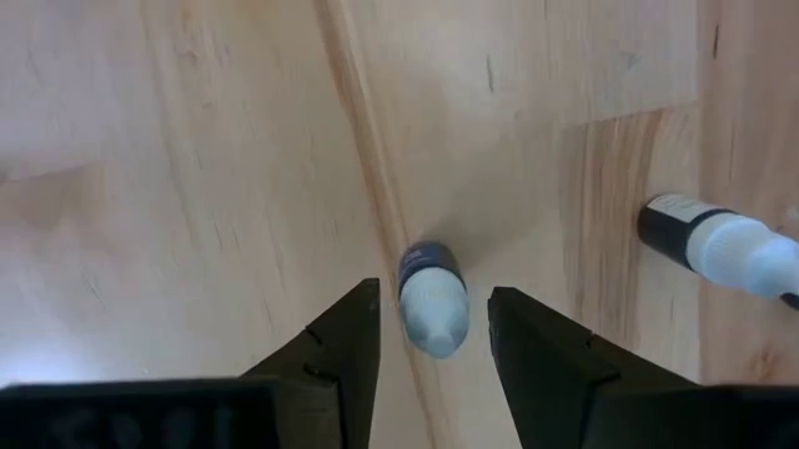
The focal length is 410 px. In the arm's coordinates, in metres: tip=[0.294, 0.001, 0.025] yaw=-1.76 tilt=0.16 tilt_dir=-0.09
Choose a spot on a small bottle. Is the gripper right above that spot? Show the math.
Small bottle: at (432, 297)
Going straight down, the gripper lands at: (440, 299)
Offset right in the image ≈ -0.003 m
Offset up in the image ≈ 0.006 m
Image right, in the arm's axes = (cos(yaw), sin(yaw)) = (cos(-1.76), sin(-1.76)) = (-0.188, -0.982)
Image up, in the arm's axes = (-sin(yaw), cos(yaw)) = (0.982, -0.188)
Move = offset right * image right + offset up * image up = -0.003 * (-0.188, -0.982) + 0.006 * (0.982, -0.188) = (0.006, 0.002) m
Target = tip + move = (0.294, 0.001) + (0.006, 0.002) = (0.300, 0.003) m
Length of the move = sqrt(0.006^2 + 0.002^2) = 0.006 m
Lined up (within 0.02 m)? 0.006 < 0.02, so yes
